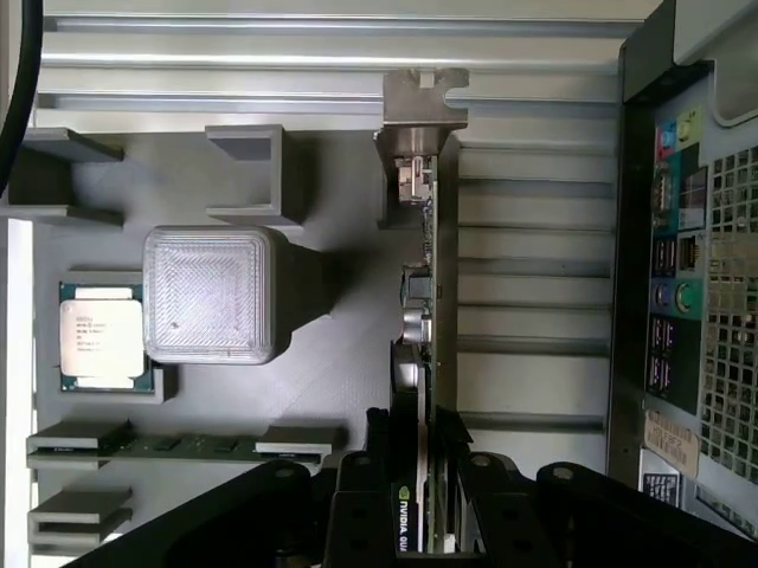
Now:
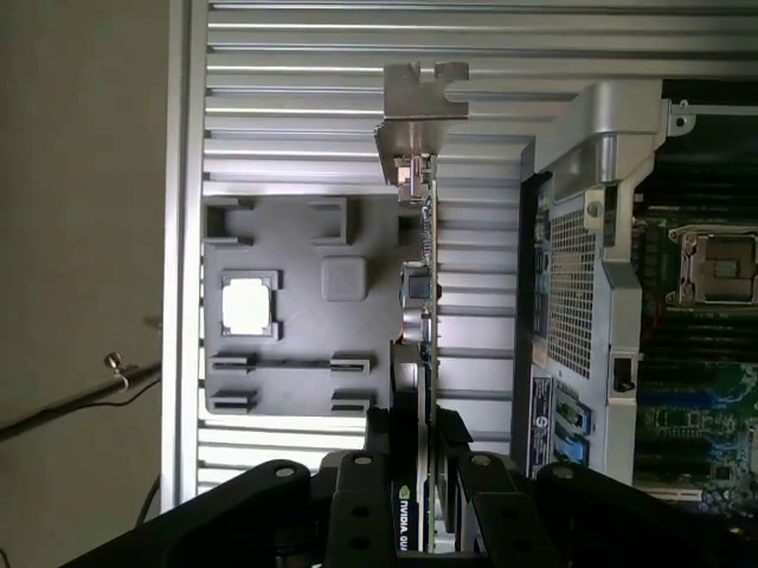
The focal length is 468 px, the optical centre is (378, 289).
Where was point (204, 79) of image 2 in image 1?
out of view
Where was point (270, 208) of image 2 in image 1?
[154, 156]
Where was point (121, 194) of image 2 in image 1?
hidden
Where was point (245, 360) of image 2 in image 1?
[96, 442]
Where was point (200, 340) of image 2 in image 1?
[33, 395]
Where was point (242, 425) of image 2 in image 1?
hidden
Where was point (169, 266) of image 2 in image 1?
out of view
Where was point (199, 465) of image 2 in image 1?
out of view
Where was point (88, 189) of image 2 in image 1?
hidden
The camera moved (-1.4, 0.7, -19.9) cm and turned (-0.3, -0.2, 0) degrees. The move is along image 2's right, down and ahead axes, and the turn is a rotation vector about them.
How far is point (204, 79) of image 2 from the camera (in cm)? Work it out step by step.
In image 1: out of view, so can't triangulate
Depth by eye: about 43.8 cm
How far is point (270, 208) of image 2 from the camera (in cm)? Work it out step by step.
In image 1: (154, 156)
Lens distortion: small
Corrected for the turn = (154, 156) rotated by (0.3, 0.2, 0) degrees = (156, 154)
Parallax in x = 156 - 270 = -114 px
Pixels from centre = 156 - 378 = -222 px
Depth = (focal length * move right - pixels from centre * move ahead) / parallax = (468 * (-1.4) - (-222) * (-19.9)) / (-114) = (-655.2 - 4417.8) / (-114) = -5073 / (-114) = 44.5 cm
